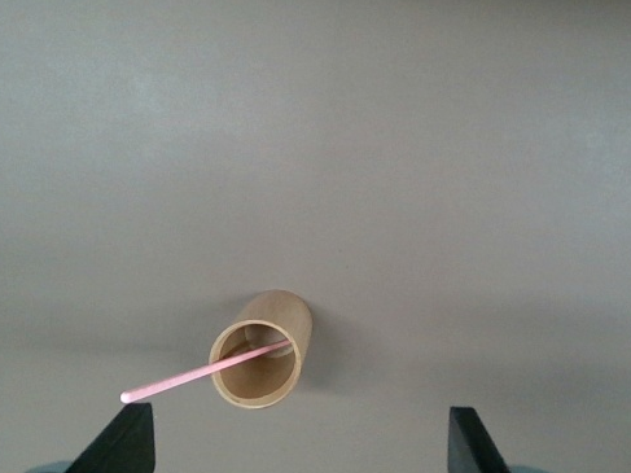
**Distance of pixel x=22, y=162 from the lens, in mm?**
Roughly 560 millimeters

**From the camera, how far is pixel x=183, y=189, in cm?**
Roughly 55.0 centimeters

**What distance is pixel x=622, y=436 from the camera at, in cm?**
Roughly 54.8 centimeters

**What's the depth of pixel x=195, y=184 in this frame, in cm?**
Roughly 54.9 centimeters

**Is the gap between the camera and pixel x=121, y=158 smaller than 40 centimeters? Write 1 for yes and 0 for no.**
0

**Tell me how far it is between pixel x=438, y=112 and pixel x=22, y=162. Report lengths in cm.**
Roughly 45.4 centimeters

